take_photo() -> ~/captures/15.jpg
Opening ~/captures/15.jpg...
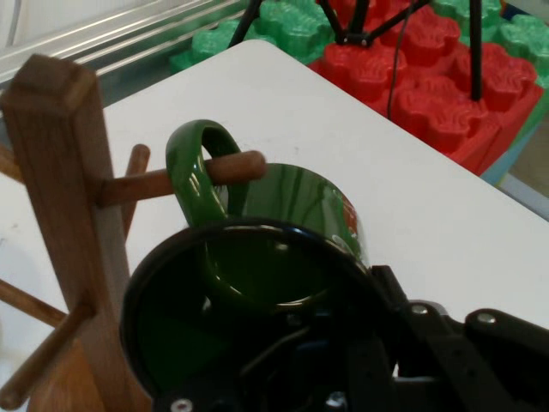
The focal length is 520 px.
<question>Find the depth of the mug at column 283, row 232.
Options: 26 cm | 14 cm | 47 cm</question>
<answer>14 cm</answer>
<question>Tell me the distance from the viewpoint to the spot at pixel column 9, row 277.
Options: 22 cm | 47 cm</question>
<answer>47 cm</answer>
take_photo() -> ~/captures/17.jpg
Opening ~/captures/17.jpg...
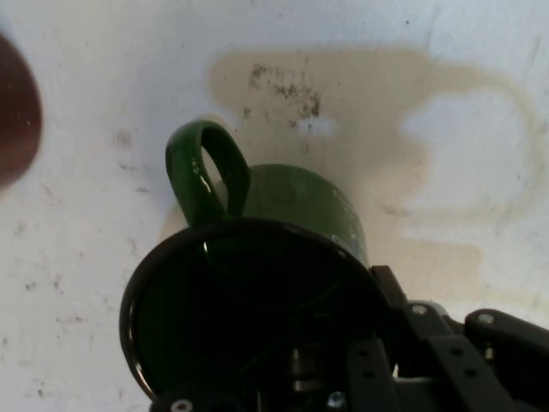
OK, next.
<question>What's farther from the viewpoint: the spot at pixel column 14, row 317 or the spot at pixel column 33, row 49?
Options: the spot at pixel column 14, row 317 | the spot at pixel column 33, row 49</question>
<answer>the spot at pixel column 14, row 317</answer>
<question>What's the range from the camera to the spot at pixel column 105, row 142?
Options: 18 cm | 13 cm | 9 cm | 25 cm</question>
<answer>25 cm</answer>
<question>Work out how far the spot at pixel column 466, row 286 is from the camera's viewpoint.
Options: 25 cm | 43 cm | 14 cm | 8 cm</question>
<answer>25 cm</answer>
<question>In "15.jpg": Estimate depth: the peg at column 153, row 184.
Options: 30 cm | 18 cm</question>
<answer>18 cm</answer>
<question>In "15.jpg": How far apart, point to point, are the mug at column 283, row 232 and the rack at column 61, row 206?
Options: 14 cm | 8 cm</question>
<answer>8 cm</answer>
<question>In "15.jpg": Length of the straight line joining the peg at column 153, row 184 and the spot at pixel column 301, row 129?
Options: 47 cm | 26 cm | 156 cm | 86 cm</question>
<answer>47 cm</answer>
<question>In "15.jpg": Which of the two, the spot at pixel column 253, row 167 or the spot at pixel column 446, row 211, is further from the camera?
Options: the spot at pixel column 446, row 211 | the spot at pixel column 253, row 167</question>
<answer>the spot at pixel column 446, row 211</answer>
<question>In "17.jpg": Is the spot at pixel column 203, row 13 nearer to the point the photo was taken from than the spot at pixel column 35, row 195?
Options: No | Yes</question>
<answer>Yes</answer>
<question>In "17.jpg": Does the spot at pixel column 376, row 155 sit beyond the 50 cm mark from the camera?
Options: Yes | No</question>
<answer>No</answer>
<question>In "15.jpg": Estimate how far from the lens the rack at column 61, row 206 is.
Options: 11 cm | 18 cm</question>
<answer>18 cm</answer>
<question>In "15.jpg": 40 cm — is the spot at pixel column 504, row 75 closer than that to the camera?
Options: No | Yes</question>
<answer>No</answer>
